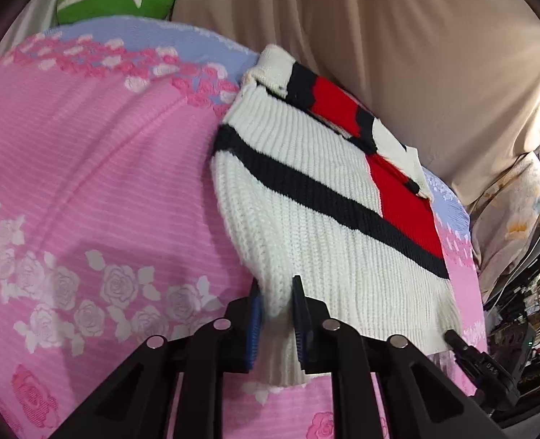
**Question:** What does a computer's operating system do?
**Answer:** It manages the computer's hardware and lets other programs run on it.

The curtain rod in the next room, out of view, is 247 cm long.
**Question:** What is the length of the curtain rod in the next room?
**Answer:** 247 cm

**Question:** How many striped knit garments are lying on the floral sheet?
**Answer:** One

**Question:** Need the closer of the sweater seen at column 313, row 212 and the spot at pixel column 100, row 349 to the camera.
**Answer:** spot at pixel column 100, row 349

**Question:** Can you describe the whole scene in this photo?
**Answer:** A white knit garment with black and red bands lies on a pink sheet with a floral pattern. Black gripper parts show at the bottom and right edges, and a rumpled brownish-beige cloth-like surface is at the top right.

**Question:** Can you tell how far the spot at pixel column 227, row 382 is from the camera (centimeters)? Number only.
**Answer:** 9.3

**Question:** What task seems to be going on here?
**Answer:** A gripper seems to be handling or folding a knit garment on a bed-like surface.

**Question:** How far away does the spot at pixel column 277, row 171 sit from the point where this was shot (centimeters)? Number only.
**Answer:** 17.6

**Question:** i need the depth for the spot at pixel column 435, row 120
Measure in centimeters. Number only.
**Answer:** 46.0

